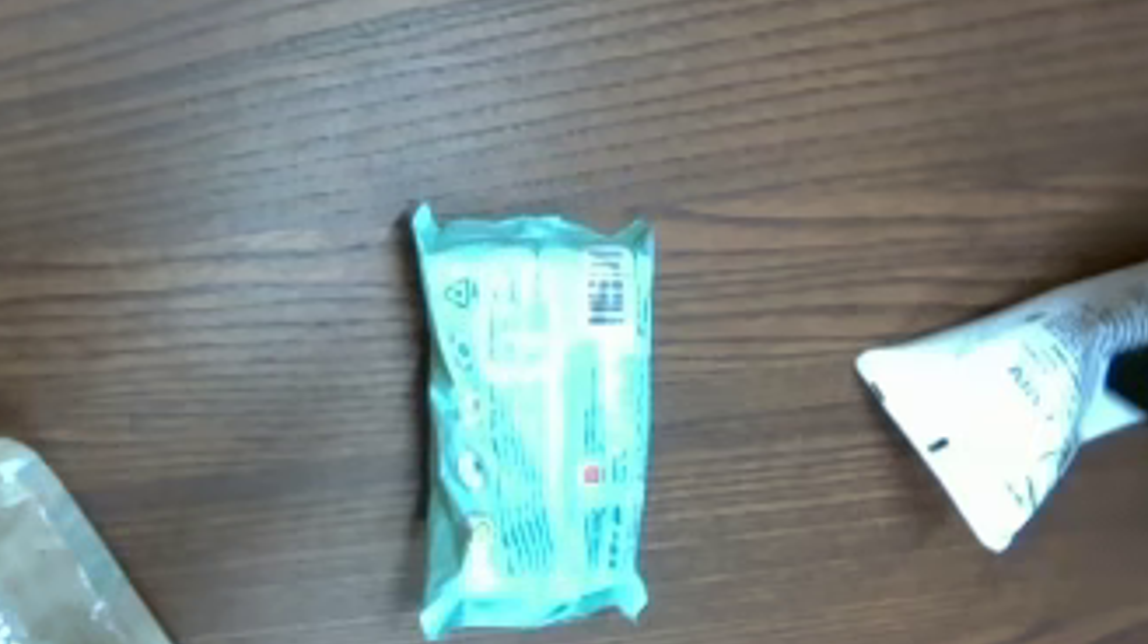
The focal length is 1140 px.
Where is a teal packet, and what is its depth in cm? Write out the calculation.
Pixel: (537, 288)
Edge pixels: (531, 219), (542, 625)
Size in pixels = √((542 - 531)² + (625 - 219)²) = 406 px
True size ≈ 12.6 cm
Depth = focal length · true size / size in pixels = 1140 · 12.6 / 406 = 35.4 cm
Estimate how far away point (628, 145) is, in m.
0.379
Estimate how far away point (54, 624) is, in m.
0.327
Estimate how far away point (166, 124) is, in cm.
34.9
